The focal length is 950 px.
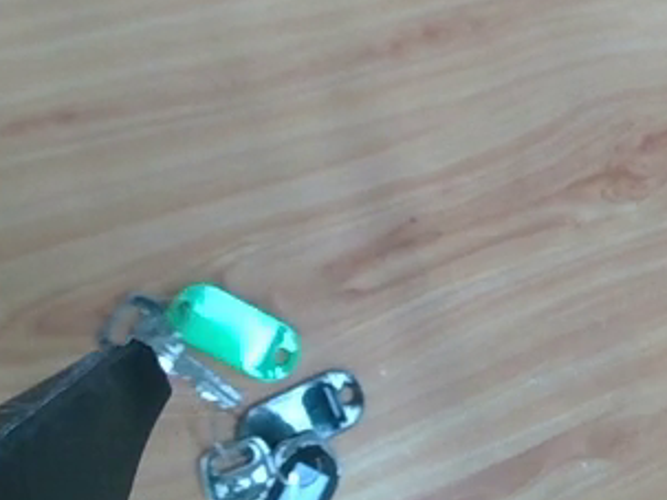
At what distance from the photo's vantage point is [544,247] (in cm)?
38.4

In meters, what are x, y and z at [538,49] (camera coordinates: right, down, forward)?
(0.087, -0.085, 0.396)

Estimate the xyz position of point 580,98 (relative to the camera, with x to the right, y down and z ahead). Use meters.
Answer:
(0.106, -0.065, 0.400)

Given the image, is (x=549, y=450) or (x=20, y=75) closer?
(x=20, y=75)

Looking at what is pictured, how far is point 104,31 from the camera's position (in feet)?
1.118

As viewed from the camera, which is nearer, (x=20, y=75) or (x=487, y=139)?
(x=20, y=75)

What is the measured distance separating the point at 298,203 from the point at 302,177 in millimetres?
10

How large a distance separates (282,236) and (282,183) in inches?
0.77

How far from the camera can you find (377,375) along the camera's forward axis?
1.162 ft

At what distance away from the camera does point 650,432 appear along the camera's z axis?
387mm

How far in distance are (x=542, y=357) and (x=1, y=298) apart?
0.661 ft

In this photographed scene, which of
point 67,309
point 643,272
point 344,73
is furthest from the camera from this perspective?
point 643,272

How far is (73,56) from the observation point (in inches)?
13.24

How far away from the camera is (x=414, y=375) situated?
35.9 cm

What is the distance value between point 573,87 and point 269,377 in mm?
180

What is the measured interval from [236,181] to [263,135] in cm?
2.0

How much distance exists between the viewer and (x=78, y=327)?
32.4 cm

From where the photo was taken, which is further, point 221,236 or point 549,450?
point 549,450

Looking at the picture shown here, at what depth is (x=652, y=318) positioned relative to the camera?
1.298 feet

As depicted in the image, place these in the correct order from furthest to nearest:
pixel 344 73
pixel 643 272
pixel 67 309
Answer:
pixel 643 272
pixel 344 73
pixel 67 309

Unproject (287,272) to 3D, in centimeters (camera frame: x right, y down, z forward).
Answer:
(-1.6, 0.8, 34.9)

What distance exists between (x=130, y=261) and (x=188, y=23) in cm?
8.9

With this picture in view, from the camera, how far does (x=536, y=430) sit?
371 millimetres
